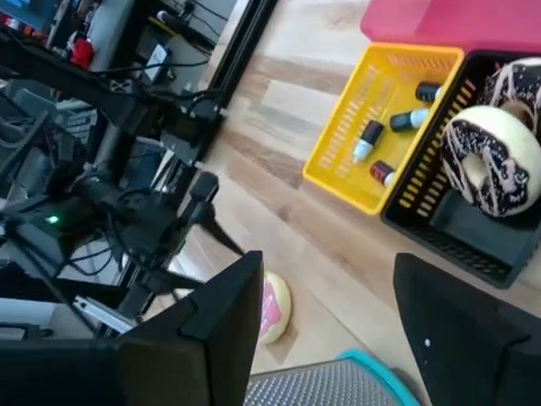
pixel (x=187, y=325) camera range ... 66 mm
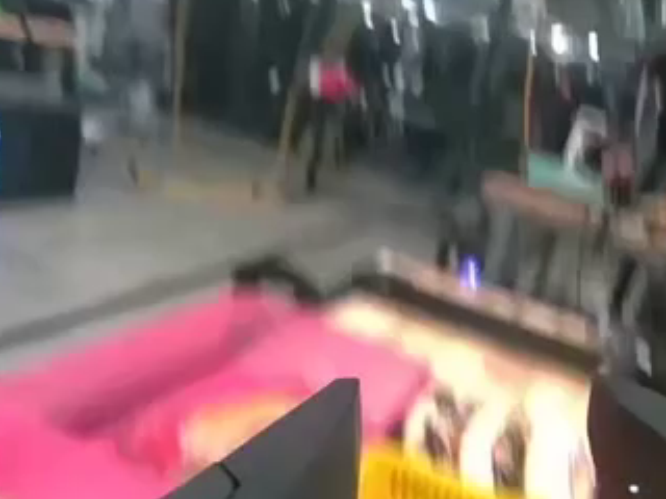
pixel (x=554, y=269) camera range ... 2988 mm
